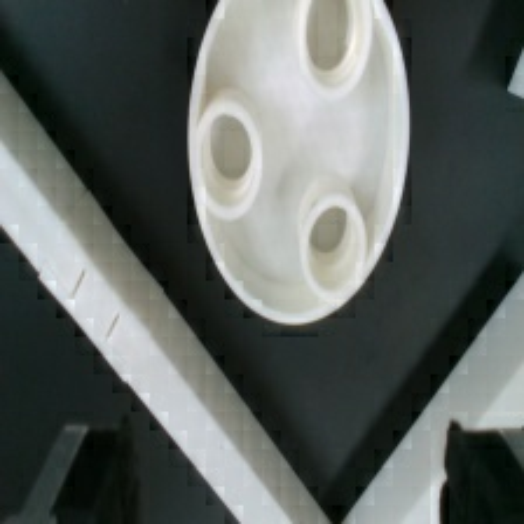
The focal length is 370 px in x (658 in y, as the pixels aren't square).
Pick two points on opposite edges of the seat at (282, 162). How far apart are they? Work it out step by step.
True span ~ 9.9 cm
Opposite edges: (190, 162), (405, 162)
Span in the image = 405 - 190 = 215 px
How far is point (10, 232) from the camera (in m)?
0.174
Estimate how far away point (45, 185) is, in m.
0.177
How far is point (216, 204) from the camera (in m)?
0.175
